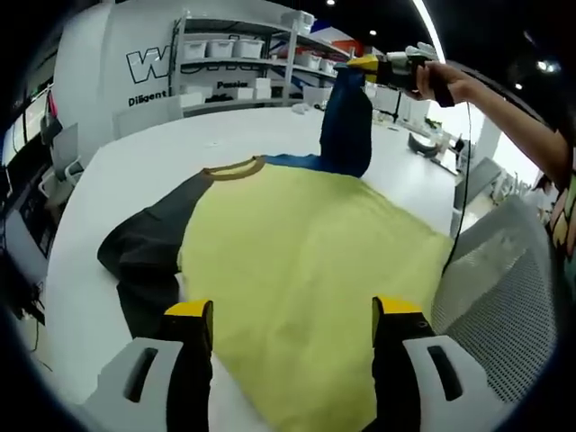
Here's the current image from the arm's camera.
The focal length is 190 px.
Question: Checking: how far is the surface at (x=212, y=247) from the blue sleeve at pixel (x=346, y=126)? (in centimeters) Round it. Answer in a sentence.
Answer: The 3D distance between the surface at (x=212, y=247) and the blue sleeve at pixel (x=346, y=126) comes to 28 cm.

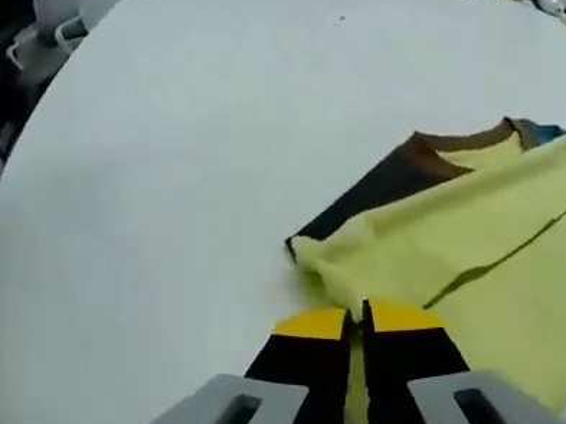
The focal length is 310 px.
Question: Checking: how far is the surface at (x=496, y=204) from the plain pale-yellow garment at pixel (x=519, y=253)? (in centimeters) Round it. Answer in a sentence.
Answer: The 3D distance between the surface at (x=496, y=204) and the plain pale-yellow garment at pixel (x=519, y=253) comes to 4 cm.

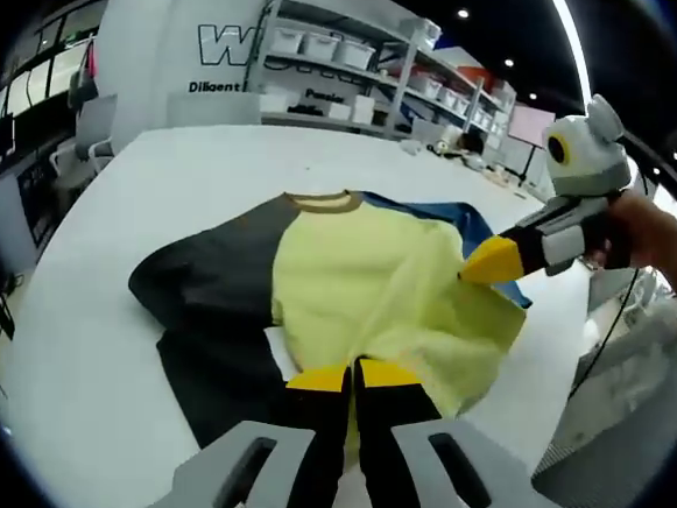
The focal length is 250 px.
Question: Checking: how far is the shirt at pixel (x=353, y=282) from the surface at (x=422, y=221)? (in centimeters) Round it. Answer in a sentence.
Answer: The 3D distance between the shirt at pixel (x=353, y=282) and the surface at (x=422, y=221) comes to 21 cm.

